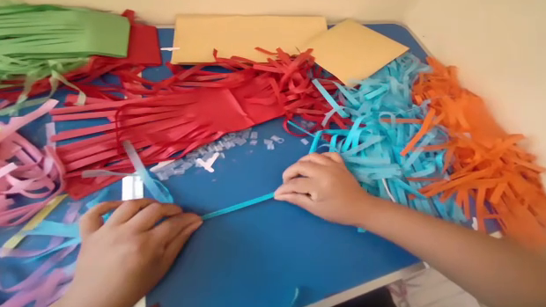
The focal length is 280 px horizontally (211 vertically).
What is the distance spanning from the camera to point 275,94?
1.426 feet

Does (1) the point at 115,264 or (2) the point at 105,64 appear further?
(2) the point at 105,64

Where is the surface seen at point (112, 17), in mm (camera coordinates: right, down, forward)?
(-269, -298, 446)

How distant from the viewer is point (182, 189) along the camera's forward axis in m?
0.401

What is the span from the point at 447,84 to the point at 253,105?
1.244 ft

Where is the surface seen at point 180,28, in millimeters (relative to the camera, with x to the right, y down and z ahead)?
(-173, -302, 485)

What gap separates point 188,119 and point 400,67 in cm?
40.6

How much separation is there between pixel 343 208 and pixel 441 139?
0.764 feet

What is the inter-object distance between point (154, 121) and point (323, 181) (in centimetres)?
25.9

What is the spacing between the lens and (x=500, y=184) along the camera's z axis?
428 millimetres

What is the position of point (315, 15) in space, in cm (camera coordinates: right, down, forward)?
(8.7, -39.6, 53.0)

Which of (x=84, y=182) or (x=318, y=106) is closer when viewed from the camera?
(x=84, y=182)

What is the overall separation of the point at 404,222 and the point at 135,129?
1.226 feet

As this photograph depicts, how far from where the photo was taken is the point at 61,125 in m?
0.412

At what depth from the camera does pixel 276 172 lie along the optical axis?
1.372 ft

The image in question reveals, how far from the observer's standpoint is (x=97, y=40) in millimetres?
427

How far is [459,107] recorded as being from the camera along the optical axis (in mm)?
425

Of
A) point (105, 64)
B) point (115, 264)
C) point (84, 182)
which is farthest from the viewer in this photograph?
point (105, 64)

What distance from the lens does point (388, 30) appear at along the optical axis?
547 millimetres

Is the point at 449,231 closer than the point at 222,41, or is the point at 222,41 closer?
the point at 449,231

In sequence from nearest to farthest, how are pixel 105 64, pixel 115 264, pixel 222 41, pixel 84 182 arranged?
1. pixel 115 264
2. pixel 84 182
3. pixel 105 64
4. pixel 222 41

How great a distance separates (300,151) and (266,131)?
0.066m

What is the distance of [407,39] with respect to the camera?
1.765 ft
